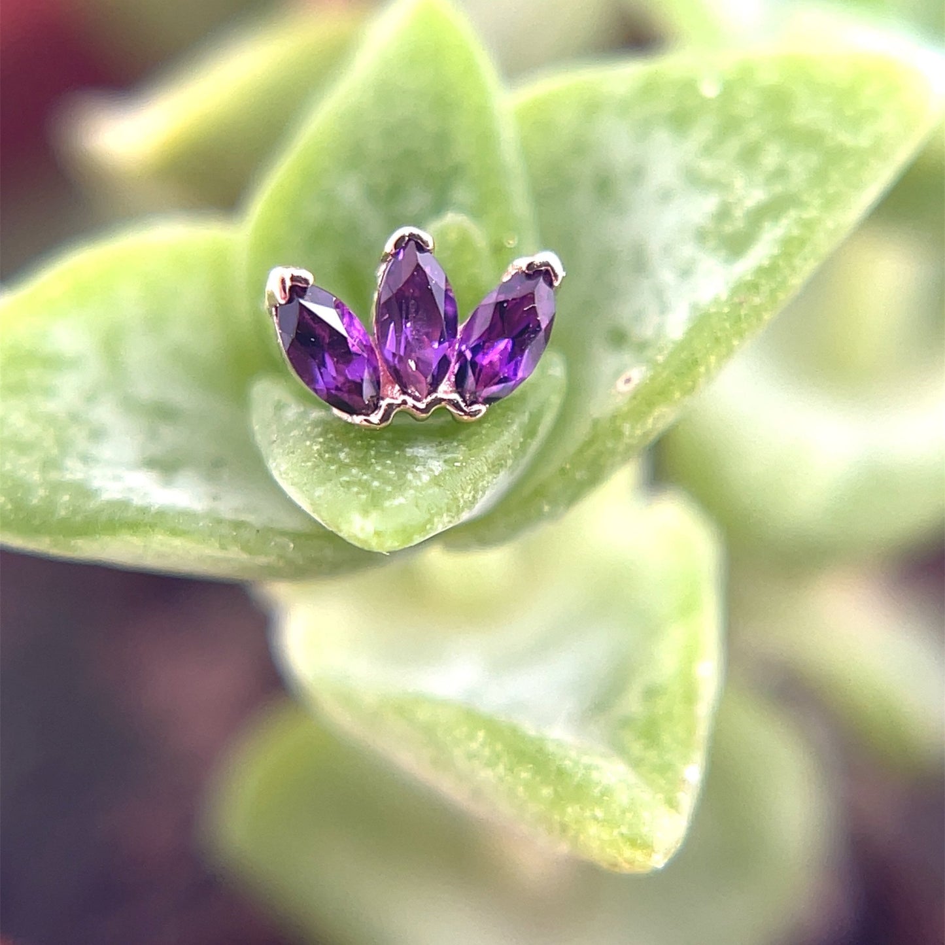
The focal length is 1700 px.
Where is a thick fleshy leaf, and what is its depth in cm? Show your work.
Position in the image: (536, 675)
Opposite edges: (278, 645), (713, 694)
Size in the image = √((713 - 278)² + (694 - 645)²) = 438 px
Physical size ≈ 1.3 cm
Distance = focal length × physical size / size in the image = 1700 × 1.3 / 438 = 5.0 cm
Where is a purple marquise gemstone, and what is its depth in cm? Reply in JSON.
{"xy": [416, 320], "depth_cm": 4.3}
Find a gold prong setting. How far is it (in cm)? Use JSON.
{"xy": [373, 346], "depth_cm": 4.4}
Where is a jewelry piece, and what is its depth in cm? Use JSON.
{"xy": [416, 335], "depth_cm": 4.3}
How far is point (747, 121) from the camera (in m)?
0.05
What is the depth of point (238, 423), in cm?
5.0
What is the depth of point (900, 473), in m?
0.07
